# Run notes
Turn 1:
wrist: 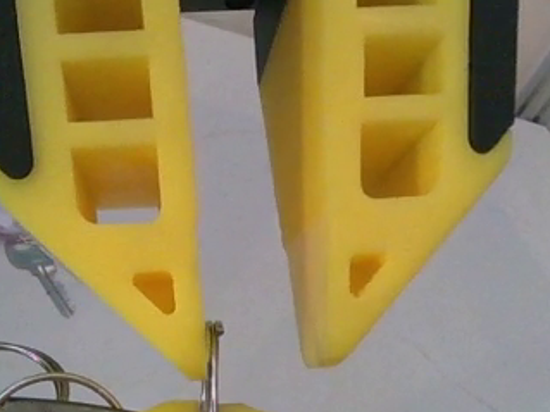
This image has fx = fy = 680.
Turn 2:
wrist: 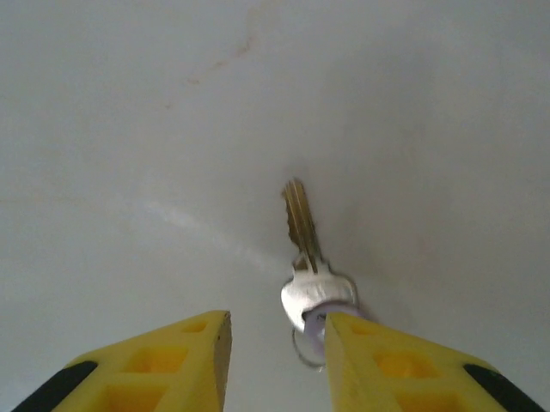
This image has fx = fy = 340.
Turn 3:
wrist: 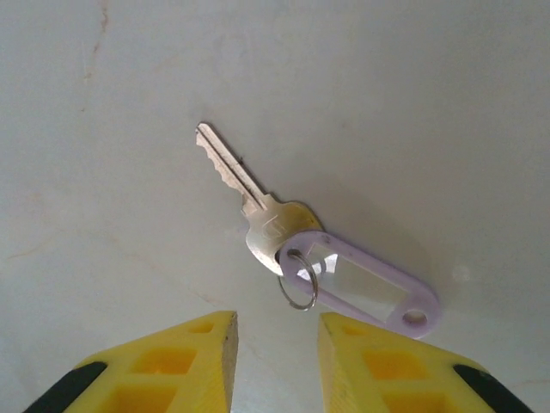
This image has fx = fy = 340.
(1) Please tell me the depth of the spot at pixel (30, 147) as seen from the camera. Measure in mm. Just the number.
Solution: 129
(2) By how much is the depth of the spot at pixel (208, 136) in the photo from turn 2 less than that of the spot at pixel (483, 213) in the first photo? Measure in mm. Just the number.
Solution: 460
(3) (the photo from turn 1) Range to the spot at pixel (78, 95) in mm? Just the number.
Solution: 86
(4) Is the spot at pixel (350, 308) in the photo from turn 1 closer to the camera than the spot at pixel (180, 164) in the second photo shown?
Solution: yes
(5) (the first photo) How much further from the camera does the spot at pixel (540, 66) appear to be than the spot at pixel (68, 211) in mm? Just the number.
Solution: 745
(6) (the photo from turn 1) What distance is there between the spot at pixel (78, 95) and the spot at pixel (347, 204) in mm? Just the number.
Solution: 38
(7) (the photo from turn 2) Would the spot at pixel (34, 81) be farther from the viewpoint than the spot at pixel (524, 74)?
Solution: yes
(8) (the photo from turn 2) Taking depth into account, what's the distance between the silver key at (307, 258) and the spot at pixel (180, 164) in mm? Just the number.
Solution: 52
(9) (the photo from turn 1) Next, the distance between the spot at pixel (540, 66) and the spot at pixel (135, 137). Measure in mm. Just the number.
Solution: 827
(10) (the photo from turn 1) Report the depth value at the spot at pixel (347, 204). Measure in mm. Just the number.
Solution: 88
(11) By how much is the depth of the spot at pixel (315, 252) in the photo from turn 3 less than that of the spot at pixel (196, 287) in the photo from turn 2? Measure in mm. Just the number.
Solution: 23
